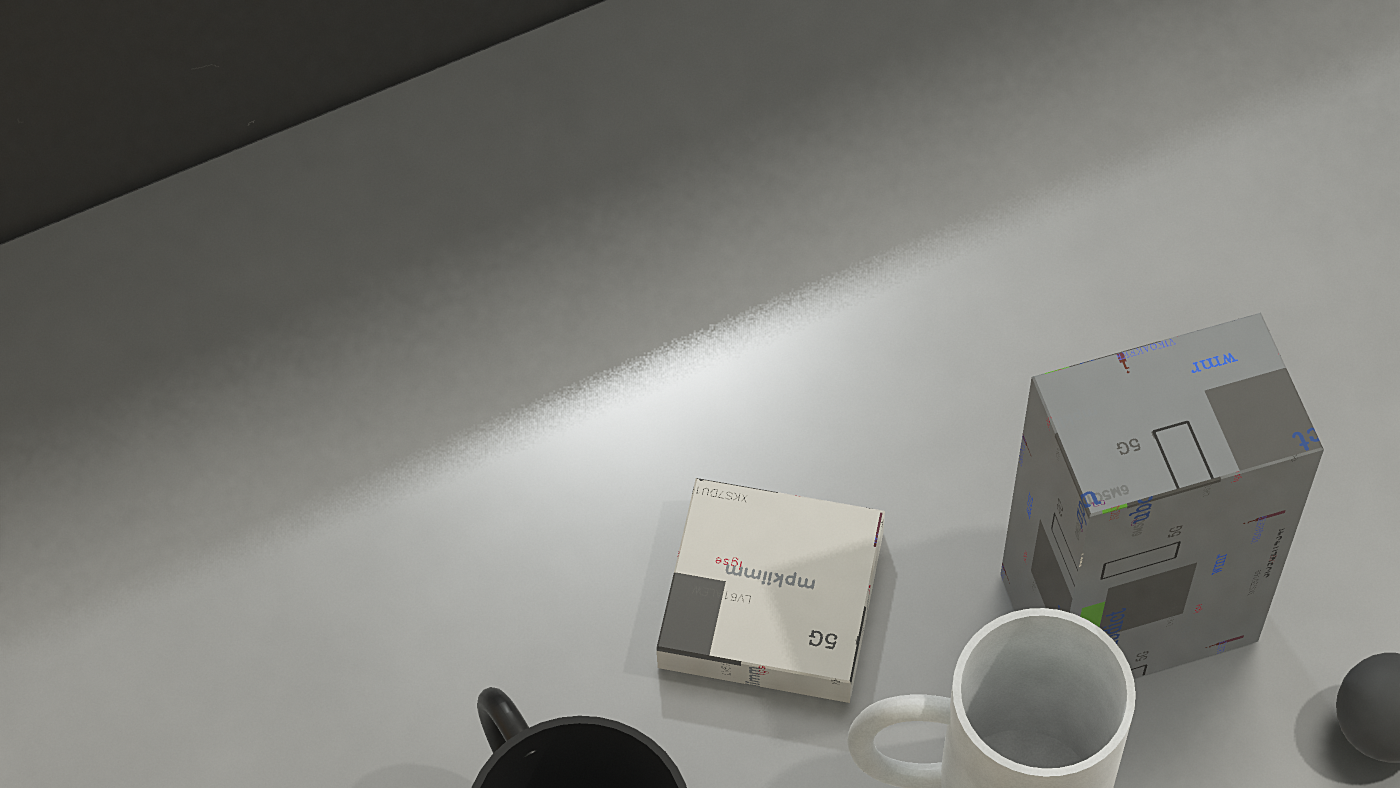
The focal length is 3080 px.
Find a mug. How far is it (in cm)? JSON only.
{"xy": [1018, 708], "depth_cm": 120.5}
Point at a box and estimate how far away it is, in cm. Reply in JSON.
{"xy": [1162, 492], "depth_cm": 109.1}
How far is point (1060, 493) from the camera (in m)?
1.121
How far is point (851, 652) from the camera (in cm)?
122.3
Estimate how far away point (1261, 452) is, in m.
1.098
